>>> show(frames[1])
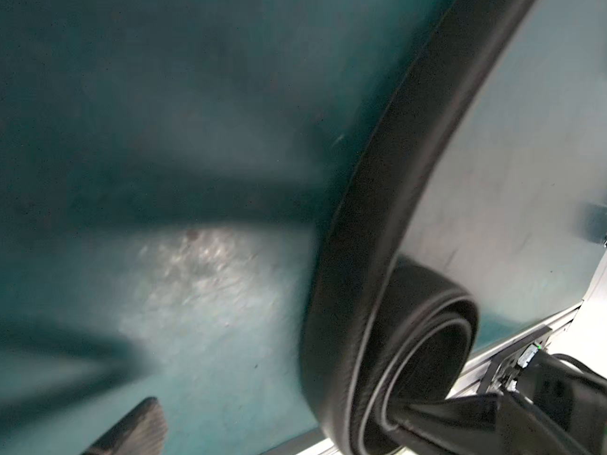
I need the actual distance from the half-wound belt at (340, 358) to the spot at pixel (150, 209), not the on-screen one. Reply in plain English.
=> The distance is about 0.085 m.
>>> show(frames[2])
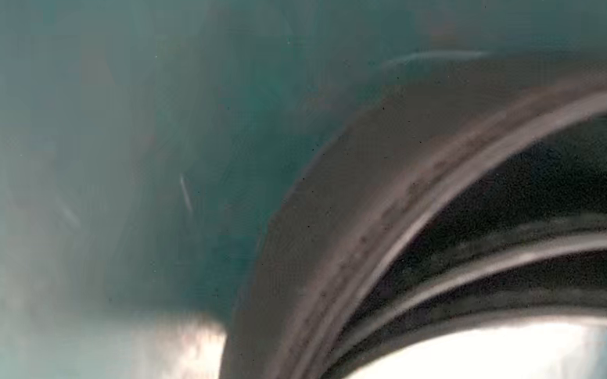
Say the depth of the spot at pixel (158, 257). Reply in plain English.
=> 0.111 m.
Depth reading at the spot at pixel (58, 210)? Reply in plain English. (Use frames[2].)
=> About 0.107 m from the camera.
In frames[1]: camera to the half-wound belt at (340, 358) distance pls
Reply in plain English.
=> It's 0.124 m away.
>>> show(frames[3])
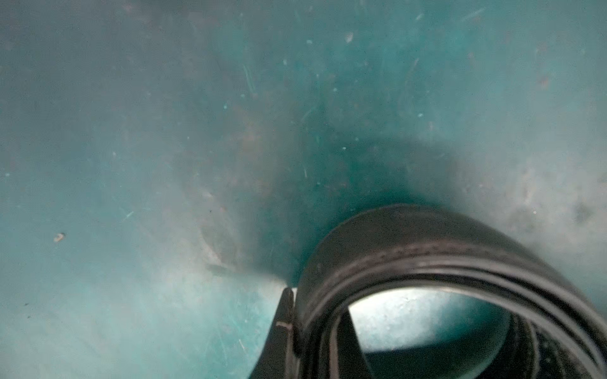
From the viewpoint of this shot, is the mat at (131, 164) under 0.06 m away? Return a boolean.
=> False
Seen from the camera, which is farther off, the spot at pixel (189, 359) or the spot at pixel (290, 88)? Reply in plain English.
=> That would be the spot at pixel (189, 359).
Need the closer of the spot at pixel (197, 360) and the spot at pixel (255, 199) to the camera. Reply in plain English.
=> The spot at pixel (255, 199) sits closer.
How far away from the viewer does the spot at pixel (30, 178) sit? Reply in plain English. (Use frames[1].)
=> Looks like 0.070 m.
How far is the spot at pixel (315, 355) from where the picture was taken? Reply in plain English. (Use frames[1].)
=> It's about 0.135 m away.
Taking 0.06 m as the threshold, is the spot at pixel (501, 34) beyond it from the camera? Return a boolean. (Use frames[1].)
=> True
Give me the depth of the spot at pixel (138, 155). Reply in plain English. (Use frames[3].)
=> I'd estimate 0.091 m.
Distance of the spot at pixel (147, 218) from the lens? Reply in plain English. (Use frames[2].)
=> 0.109 m from the camera.
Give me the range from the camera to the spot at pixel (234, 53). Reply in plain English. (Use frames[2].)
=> That's 0.102 m.
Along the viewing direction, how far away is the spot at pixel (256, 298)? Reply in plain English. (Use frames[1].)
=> 0.117 m, roughly.
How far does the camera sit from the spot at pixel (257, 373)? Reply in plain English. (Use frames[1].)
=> Estimated at 0.133 m.
